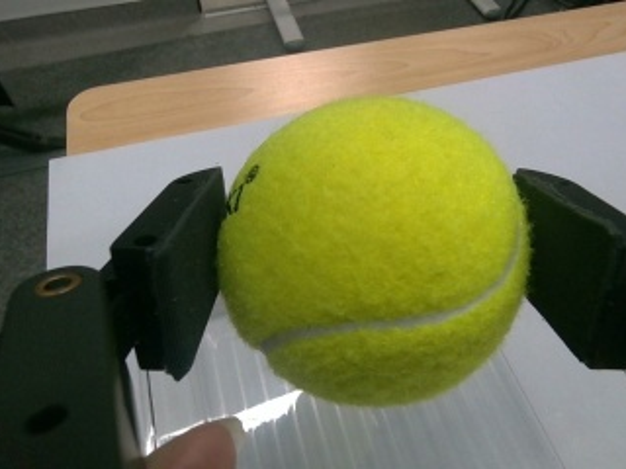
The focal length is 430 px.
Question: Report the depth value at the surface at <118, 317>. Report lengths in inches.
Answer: Around 3.0 in

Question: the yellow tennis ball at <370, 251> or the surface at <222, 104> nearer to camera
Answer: The yellow tennis ball at <370, 251>

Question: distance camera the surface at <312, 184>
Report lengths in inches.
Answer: Around 3.3 in

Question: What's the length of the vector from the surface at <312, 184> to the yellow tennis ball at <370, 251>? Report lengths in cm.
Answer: Around 1.8 cm

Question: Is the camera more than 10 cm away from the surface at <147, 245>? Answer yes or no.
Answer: No

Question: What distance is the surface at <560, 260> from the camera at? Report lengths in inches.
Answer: Around 3.5 in

